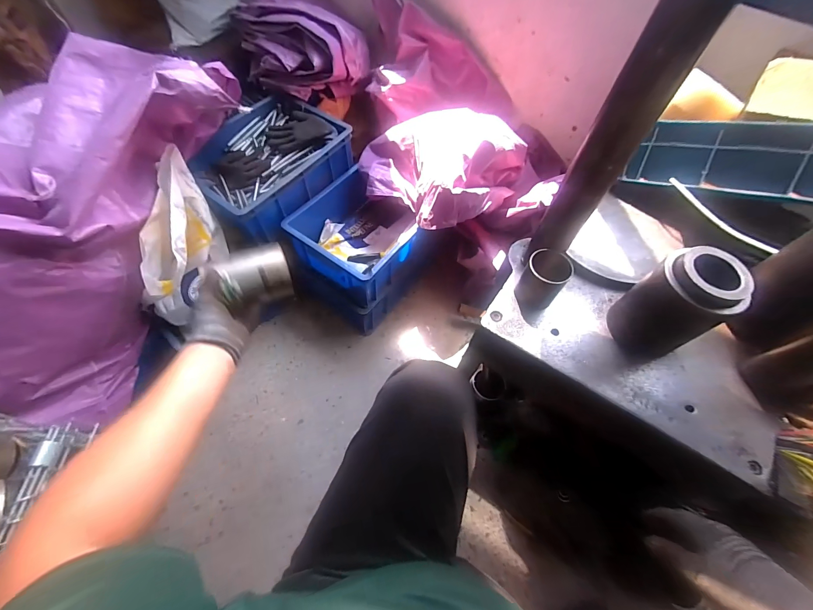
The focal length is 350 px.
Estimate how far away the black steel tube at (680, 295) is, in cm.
53.4
